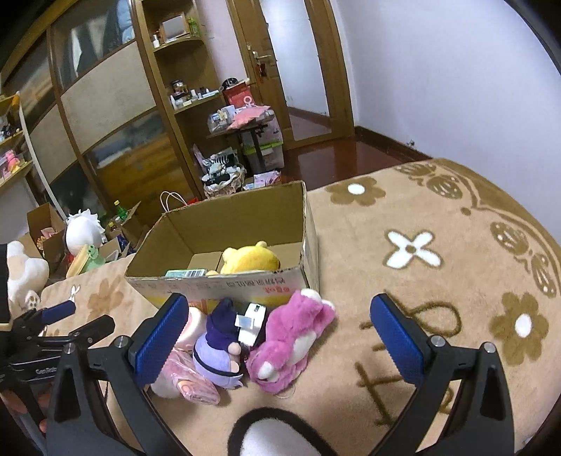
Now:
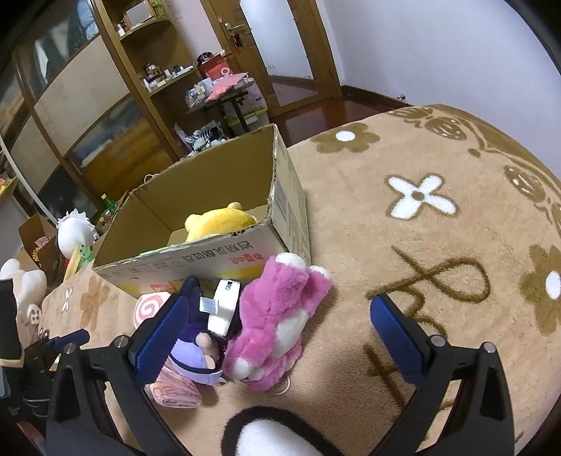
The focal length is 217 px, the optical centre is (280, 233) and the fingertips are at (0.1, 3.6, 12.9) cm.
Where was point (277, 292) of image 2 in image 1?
[299, 315]
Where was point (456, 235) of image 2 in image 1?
[437, 283]
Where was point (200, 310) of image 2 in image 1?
[235, 324]
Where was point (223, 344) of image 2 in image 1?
[244, 354]
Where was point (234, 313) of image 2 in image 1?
[260, 329]
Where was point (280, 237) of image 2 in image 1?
[306, 278]
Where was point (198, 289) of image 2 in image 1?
[235, 309]
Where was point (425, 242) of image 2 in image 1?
[411, 288]
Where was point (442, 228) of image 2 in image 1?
[426, 277]
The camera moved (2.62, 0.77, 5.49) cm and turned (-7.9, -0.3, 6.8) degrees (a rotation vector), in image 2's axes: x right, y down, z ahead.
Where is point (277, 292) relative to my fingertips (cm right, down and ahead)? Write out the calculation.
Same point in image 1: (299, 315)
Lens distortion: too large to triangulate
Depth ≈ 12.8 cm
Right of the camera = (x − centre x) × depth / focal length = (277 − 280) × 12.8 / 217 = -0.2 cm
Down from the camera = (y − centre y) × depth / focal length = (292 − 233) × 12.8 / 217 = 3.5 cm
Offset = (right, down, depth) − fingertips = (-0.2, 3.5, 12.8) − (0.1, 3.6, 12.9) = (-0.3, -0.1, -0.1) cm
Between the fingers? yes
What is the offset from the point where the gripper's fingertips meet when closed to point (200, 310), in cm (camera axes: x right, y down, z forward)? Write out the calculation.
Same point in image 1: (235, 324)
Lens distortion: too large to triangulate
Depth ≈ 14.4 cm
Right of the camera ≈ -5.9 cm
Down from the camera ≈ 5.7 cm
Offset = (right, down, depth) − fingertips = (-5.9, 5.7, 14.4) − (0.1, 3.6, 12.9) = (-6.0, 2.1, 1.5) cm
Between the fingers? no
